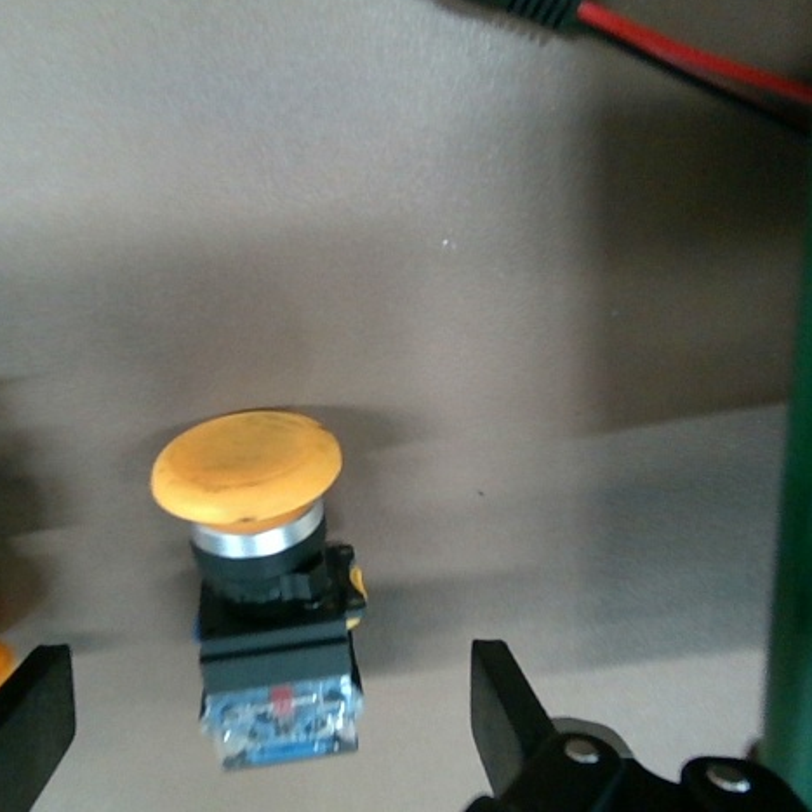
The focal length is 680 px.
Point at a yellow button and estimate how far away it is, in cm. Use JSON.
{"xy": [246, 472], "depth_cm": 13.2}
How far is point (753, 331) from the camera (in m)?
0.147
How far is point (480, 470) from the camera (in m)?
0.161
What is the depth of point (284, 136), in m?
0.134
